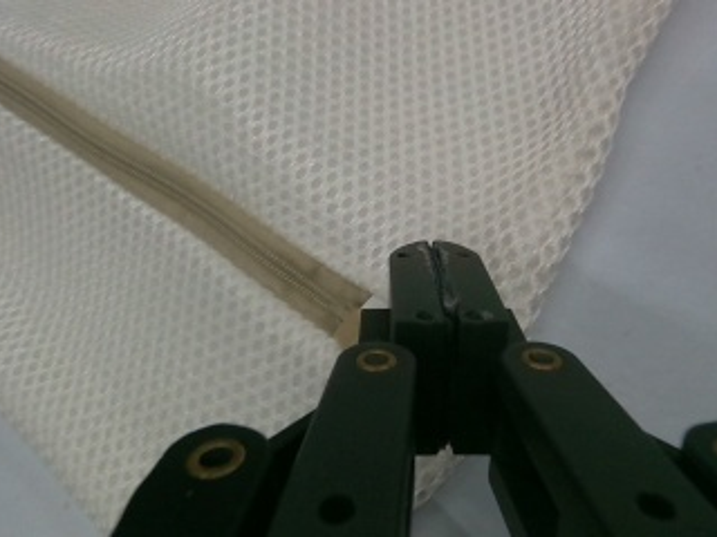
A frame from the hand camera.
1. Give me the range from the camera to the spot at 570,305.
10.4 cm
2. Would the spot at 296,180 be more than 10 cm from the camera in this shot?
Yes
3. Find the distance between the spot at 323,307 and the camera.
11.8 cm
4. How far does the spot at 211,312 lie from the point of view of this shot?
12.9 cm
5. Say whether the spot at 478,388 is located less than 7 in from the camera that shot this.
Yes
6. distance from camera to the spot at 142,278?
14.6 cm
